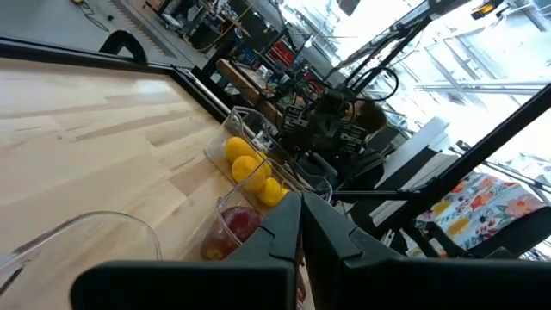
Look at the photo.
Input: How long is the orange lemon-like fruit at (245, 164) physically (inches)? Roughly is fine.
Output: 3 inches
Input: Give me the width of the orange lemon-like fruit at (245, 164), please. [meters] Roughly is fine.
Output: 0.05 meters
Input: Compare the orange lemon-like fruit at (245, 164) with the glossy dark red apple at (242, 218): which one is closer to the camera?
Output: the glossy dark red apple
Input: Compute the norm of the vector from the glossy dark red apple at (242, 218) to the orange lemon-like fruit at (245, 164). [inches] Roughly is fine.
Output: 8 inches
